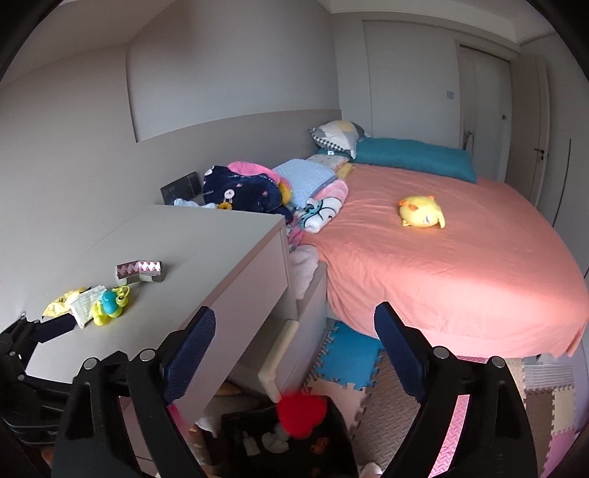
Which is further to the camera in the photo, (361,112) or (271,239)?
(361,112)

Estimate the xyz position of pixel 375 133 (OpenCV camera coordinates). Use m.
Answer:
(1.005, -1.421, 2.439)

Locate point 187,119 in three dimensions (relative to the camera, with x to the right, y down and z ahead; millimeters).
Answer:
(-401, -478, 677)

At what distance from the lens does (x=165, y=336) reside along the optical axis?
0.734ft

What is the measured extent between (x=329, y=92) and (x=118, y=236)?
240.7cm

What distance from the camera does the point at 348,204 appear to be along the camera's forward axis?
3.596ft

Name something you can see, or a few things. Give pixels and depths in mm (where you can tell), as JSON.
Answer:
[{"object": "red heart", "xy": [300, 414]}, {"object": "bin", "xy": [254, 452]}, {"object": "pink sheet", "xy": [442, 257], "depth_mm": 703}, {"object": "yellow plush", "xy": [422, 211], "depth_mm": 841}]

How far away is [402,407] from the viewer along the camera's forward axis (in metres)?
0.66

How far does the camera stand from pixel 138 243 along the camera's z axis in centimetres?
42.0

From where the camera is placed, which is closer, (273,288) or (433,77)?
(273,288)

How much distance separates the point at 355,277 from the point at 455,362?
0.76 meters

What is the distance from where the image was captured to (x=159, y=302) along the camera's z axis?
272mm

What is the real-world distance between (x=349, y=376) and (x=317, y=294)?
0.43 m

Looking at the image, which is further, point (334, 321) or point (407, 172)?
point (407, 172)

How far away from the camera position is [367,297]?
0.81m

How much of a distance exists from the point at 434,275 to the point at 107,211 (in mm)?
1064

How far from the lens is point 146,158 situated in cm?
57.0

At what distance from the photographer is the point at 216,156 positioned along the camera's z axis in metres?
0.86
